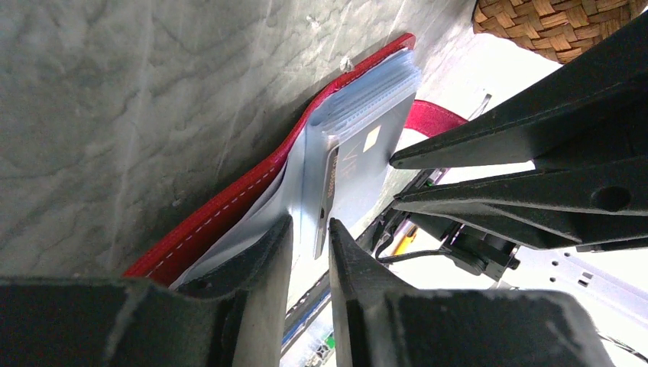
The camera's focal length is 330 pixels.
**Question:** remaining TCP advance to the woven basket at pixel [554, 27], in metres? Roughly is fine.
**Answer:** 0.11 m

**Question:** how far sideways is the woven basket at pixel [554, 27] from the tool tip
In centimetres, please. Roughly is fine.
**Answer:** 14 cm to the right

